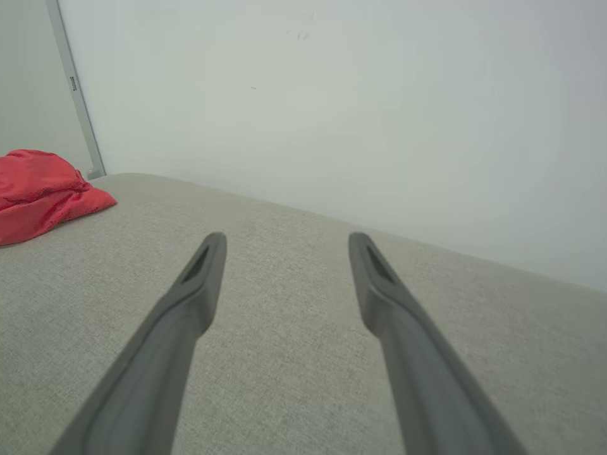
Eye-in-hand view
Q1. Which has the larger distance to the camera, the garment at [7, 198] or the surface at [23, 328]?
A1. The garment at [7, 198].

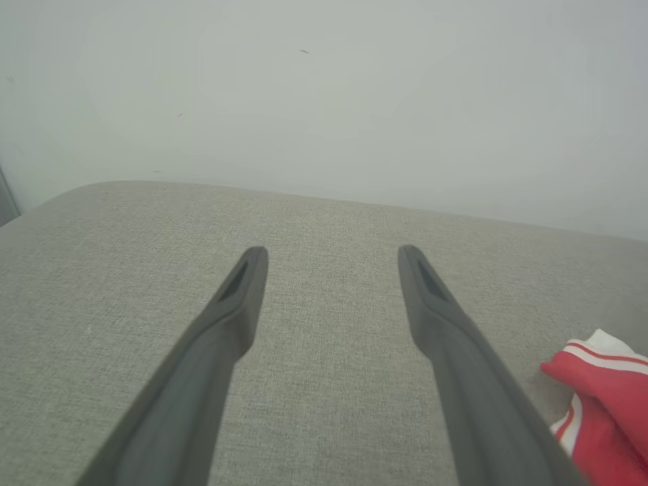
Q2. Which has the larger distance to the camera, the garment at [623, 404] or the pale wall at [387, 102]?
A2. The pale wall.

